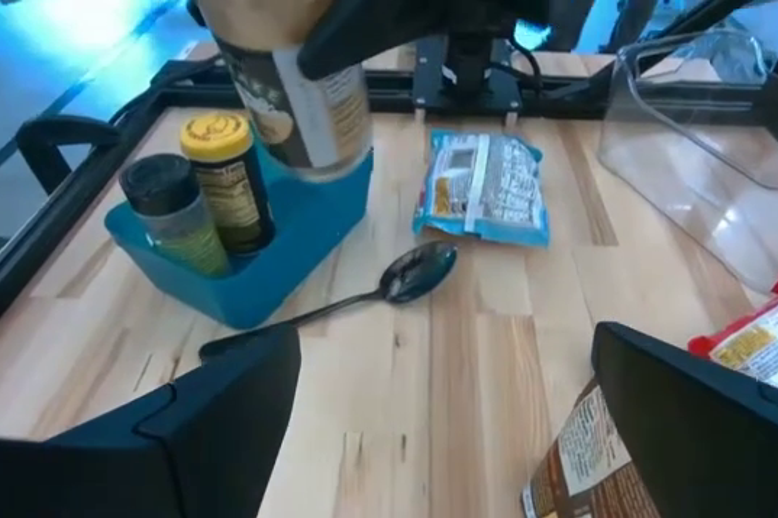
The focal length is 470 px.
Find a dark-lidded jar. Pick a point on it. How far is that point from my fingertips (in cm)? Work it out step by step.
Where the fingertips would meet: pixel (455, 347), depth ≈ 11.0 cm
Dark-lidded jar: pixel (158, 185), depth ≈ 29.8 cm
Forward = object depth - fingertip depth = 29.8 - 11.0 = 18.8 cm
Right of the fingertips ≈ -17.2 cm
Down from the fingertips ≈ -7.0 cm
Distance = √(forward² + right² + down²) = √(18.8² + (-17.2)² + (-7.0)²) = 26.4 cm
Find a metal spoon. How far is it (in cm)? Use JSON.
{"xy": [416, 272], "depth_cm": 36.1}
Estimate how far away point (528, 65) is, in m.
0.632
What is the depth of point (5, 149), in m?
1.975
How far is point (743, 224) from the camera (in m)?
0.381
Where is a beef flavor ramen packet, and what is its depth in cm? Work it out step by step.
Pixel: (481, 201)
Edge pixels: (425, 180), (541, 193)
Apparent size = √((541 - 425)² + (193 - 180)²) = 117 px
True size ≈ 10.3 cm
Depth = focal length · true size / apparent size = 470 · 10.3 / 117 = 41.4 cm
